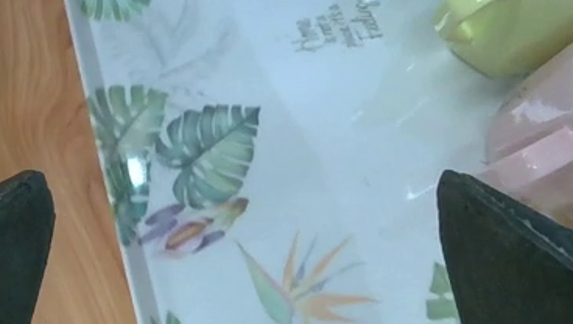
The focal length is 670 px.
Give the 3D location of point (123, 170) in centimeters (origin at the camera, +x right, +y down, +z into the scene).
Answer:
(-9.1, 0.4, 37.1)

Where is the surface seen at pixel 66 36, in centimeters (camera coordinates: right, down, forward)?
(-13.3, -7.6, 39.2)

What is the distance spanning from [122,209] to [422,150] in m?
0.18

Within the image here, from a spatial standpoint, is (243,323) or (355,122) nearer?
(243,323)

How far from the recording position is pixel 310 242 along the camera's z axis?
1.241ft

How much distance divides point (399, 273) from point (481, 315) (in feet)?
0.84

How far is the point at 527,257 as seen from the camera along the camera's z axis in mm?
108

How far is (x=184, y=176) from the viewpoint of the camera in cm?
37.5

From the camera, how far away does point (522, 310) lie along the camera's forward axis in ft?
0.36

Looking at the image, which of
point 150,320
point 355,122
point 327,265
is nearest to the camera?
point 150,320

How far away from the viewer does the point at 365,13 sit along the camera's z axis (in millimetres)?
423

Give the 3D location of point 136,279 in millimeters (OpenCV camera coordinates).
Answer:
(-80, 62, 356)

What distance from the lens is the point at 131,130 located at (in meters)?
0.38

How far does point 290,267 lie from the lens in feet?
1.22

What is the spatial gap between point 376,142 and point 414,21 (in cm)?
8.8

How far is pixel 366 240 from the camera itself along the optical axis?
384 mm

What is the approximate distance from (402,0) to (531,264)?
347 millimetres

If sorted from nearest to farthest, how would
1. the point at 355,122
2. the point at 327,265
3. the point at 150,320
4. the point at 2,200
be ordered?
the point at 2,200 < the point at 150,320 < the point at 327,265 < the point at 355,122

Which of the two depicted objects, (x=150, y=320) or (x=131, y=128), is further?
(x=131, y=128)

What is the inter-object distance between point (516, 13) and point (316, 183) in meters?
0.14

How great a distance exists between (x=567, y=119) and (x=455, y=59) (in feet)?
0.41

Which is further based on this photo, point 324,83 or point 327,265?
point 324,83

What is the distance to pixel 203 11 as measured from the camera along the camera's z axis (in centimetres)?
40.5
